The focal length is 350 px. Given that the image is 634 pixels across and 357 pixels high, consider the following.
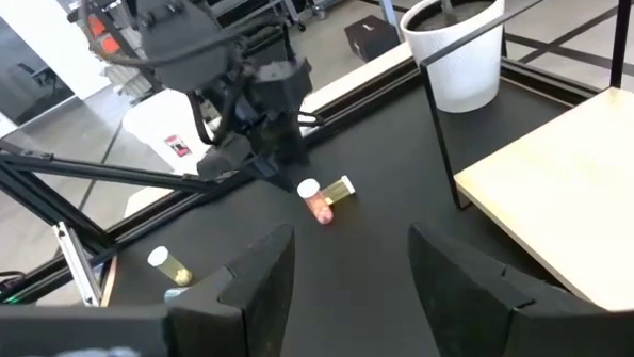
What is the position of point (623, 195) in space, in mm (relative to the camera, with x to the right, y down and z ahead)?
(250, 14, 276)

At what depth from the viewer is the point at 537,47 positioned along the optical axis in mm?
2001

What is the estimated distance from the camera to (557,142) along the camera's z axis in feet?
1.111

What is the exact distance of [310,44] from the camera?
11.973 ft

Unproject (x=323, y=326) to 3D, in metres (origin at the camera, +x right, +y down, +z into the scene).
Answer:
(0.007, 0.152, 0.353)

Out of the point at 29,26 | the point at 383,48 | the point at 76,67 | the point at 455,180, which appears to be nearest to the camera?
the point at 455,180

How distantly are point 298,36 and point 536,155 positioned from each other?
13.193ft

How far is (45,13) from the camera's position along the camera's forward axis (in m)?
3.780

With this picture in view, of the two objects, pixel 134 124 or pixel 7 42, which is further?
pixel 7 42

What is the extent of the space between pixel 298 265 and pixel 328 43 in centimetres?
333.4

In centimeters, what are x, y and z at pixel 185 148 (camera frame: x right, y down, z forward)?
(-89.3, -20.3, 233.8)

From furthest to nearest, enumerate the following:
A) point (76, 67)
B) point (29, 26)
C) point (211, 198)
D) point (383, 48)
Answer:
point (76, 67), point (29, 26), point (383, 48), point (211, 198)

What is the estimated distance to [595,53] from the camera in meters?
1.753

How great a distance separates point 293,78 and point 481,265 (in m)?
0.301

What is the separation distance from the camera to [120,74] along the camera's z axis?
2.300 m

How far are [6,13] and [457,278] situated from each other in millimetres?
5234

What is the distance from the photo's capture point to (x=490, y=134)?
0.448 meters

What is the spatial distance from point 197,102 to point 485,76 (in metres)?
0.374

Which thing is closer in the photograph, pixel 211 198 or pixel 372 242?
pixel 372 242

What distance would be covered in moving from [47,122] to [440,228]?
5941 millimetres

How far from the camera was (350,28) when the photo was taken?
9.890 feet

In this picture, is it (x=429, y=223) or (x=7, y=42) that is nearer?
(x=429, y=223)

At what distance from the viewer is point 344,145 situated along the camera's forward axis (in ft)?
1.866
